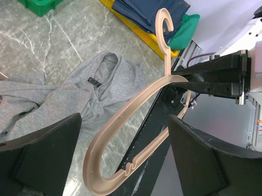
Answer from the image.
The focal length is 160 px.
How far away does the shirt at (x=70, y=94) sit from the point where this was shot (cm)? 36.4 cm
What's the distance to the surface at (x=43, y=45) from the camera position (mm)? 436 mm
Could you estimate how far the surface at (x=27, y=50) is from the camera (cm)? 41.3 cm
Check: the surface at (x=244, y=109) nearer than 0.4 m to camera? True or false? false
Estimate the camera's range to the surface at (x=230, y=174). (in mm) 57 mm
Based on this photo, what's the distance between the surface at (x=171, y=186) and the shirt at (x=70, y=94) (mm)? 410 mm
